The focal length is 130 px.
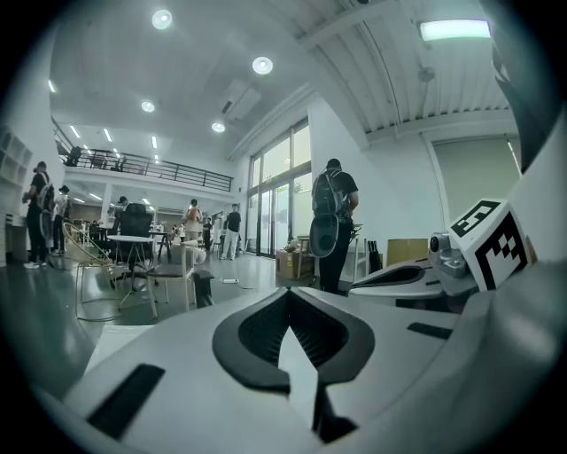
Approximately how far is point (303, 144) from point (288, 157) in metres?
0.62

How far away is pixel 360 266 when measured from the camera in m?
1.93

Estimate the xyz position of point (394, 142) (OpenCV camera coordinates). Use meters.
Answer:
(1.836, -1.419, 1.677)

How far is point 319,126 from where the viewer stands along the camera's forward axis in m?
2.80

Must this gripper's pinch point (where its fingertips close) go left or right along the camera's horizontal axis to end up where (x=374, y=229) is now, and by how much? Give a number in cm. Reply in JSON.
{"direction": "right", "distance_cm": 144.3}

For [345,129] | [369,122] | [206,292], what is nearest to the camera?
[206,292]

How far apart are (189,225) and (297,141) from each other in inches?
157.29

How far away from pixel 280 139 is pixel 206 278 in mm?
5222

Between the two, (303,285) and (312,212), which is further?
(312,212)

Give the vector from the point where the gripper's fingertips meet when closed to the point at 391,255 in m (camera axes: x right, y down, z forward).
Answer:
(1.597, 0.403, 1.611)

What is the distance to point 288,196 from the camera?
374.7 cm

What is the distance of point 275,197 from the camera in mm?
4255

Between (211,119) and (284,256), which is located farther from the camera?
(211,119)

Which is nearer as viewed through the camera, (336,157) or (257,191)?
(336,157)

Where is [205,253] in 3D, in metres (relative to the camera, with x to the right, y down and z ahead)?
(-1.961, 0.658, 2.932)

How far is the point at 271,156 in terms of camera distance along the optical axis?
467.0cm

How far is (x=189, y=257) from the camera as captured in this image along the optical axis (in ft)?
3.99

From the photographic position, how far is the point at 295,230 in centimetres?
354.9

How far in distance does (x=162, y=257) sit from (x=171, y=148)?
4447mm

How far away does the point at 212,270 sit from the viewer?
239.6 centimetres

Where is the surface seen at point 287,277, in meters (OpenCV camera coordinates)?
(0.025, 0.892, 2.251)

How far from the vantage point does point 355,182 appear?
2.23 meters

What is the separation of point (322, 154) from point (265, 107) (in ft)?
9.65

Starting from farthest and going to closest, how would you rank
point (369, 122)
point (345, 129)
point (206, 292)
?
point (345, 129) > point (369, 122) > point (206, 292)

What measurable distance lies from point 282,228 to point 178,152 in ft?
17.57

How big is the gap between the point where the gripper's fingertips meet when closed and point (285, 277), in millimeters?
2331

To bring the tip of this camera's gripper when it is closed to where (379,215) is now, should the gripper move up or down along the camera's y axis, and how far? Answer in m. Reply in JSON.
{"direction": "up", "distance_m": 0.233}
